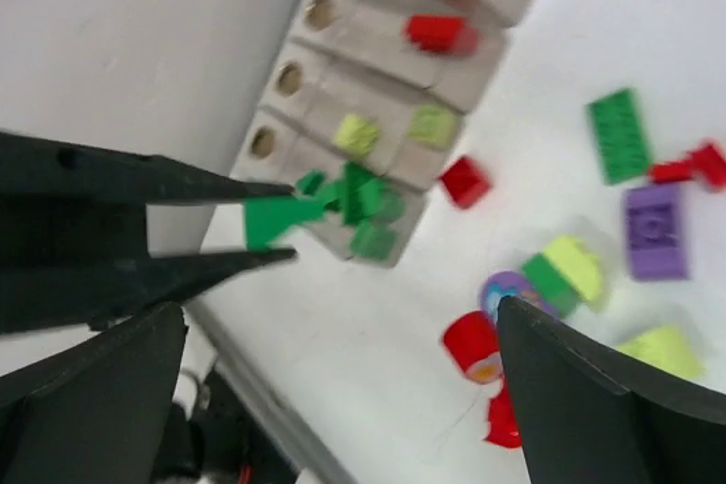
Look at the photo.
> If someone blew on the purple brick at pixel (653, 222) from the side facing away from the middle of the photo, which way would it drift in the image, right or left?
left
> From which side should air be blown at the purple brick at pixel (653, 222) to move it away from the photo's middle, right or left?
left
